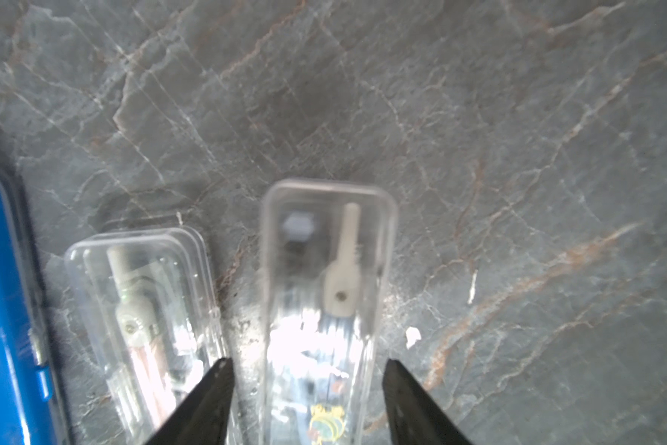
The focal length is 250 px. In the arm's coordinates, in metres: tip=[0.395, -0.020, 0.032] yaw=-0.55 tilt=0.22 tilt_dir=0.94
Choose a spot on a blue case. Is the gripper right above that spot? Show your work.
Blue case: at (13, 410)
Where the gripper would land: (314, 333)
Gap right in the image ≈ -0.122 m
Gap up in the image ≈ -0.022 m
Image right, in the arm's axes = (cos(yaw), sin(yaw)) = (cos(-0.55), sin(-0.55)) = (0.853, -0.523)
Image up, in the arm's axes = (-sin(yaw), cos(yaw)) = (0.523, 0.853)
Move = gap right · image right + gap up · image up = -0.122 · (0.853, -0.523) + (-0.022) · (0.523, 0.853) = (-0.116, 0.045) m
New position = tip + move = (0.395, -0.020) + (-0.116, 0.045) = (0.279, 0.025) m
Length of the move = √((-0.116)² + 0.045²) = 0.124 m
Lined up (within 0.02 m)? 0.124 ≥ 0.02, so no
